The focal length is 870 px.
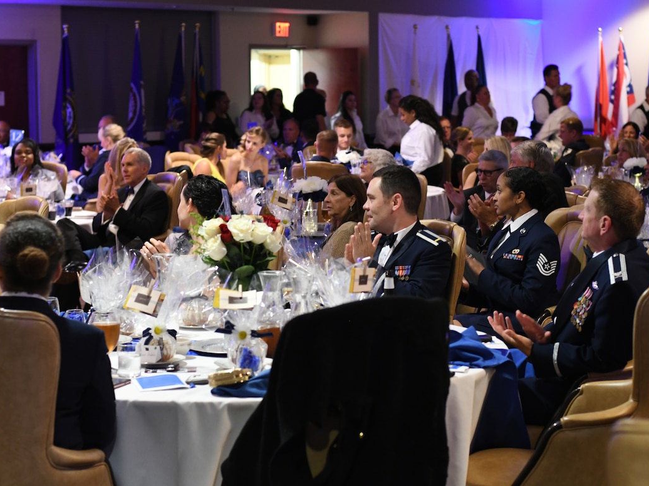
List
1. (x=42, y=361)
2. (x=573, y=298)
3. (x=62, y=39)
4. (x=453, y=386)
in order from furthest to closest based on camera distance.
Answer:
(x=62, y=39) → (x=573, y=298) → (x=453, y=386) → (x=42, y=361)

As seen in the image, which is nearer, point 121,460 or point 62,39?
point 121,460

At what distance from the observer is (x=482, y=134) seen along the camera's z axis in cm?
1343

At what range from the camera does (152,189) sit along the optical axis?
6.14 m

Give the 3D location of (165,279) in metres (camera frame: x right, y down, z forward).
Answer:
(-0.53, 0.12, 2.91)

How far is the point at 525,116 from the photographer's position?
15.9m

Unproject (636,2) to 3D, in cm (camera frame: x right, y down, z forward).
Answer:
(504, -389, 1407)

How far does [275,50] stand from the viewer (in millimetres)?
14155

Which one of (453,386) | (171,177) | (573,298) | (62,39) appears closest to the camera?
(453,386)

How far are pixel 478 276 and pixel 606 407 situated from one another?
5.19ft

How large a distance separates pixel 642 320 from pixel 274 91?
36.8 feet

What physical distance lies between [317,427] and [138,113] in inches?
432

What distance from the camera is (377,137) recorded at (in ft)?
43.9

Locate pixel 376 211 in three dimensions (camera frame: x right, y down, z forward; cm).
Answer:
(23, -14, 381)

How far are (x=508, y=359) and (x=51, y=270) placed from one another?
1465 millimetres

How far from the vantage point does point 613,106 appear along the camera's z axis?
14249 millimetres

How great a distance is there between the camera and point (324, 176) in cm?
748

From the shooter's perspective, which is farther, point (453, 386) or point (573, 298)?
point (573, 298)

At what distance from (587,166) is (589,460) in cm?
645

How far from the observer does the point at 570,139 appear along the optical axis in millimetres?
9363

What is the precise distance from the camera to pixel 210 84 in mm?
13646

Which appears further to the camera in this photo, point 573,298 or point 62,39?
point 62,39

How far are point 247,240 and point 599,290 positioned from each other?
4.00ft
